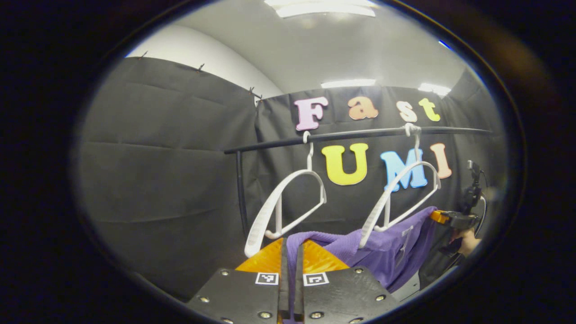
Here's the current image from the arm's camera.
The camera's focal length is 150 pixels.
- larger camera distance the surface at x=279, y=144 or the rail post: rail post
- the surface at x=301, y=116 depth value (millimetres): 1109
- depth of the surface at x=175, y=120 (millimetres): 582
